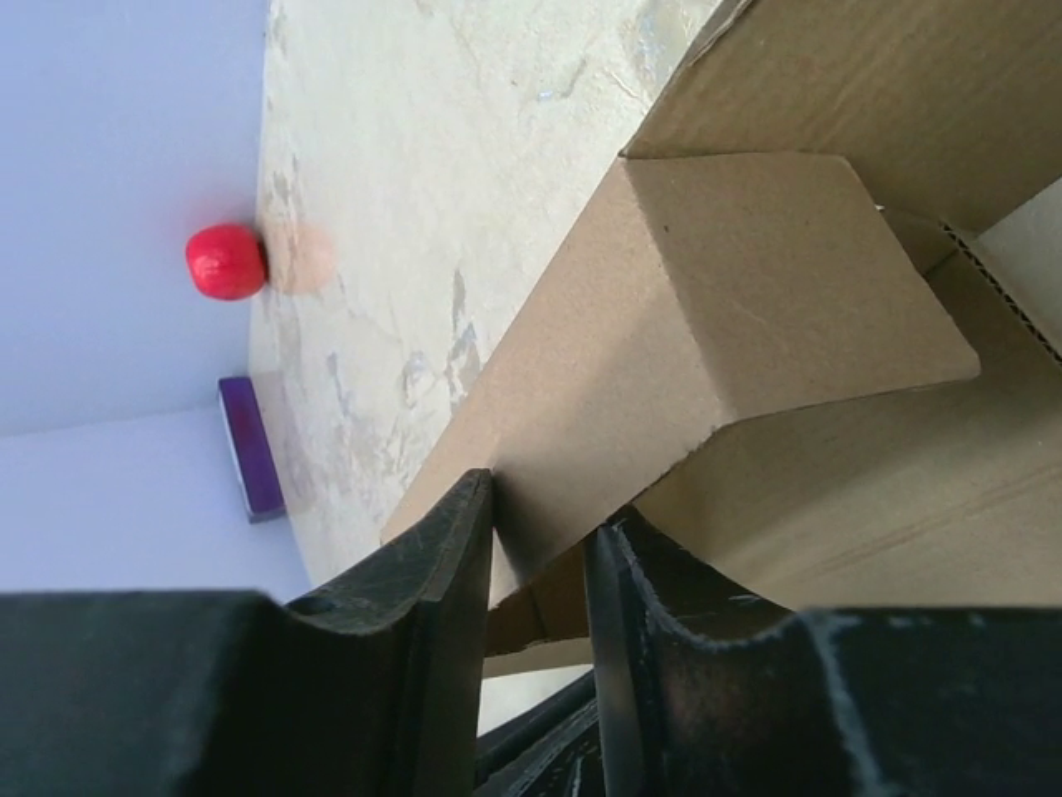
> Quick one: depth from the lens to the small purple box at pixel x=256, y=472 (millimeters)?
819 mm
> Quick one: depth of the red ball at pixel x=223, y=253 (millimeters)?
634 mm
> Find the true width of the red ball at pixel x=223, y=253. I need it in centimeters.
6.7 cm
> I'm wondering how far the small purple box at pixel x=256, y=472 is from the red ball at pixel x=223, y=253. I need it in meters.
0.301 m
